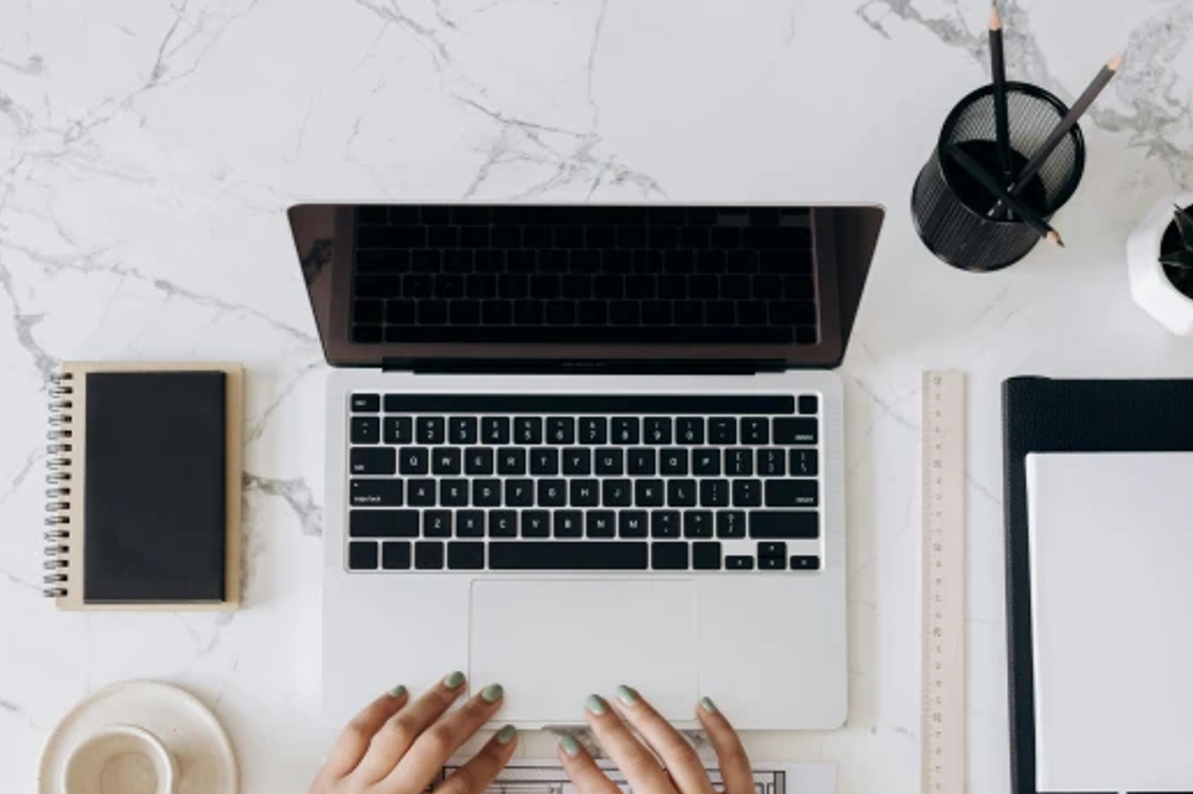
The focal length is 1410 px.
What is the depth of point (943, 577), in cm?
84.9
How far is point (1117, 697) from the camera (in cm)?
81.8
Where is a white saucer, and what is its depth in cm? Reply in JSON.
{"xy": [193, 783], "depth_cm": 83.2}
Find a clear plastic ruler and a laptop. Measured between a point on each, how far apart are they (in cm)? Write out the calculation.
Clear plastic ruler: pixel (946, 721), depth ≈ 84.4 cm
Laptop: pixel (589, 454), depth ≈ 82.8 cm
Gap across the image ≈ 26.5 cm
Depth gap = 84.4 - 82.8 = 1.6 cm
Distance = sqrt(gap across the image^2 + depth gap^2) = sqrt(26.5^2 + 1.6^2) = 26.5 cm
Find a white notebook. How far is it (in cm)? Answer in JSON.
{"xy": [1143, 623], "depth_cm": 81.8}
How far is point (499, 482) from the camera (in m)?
0.83
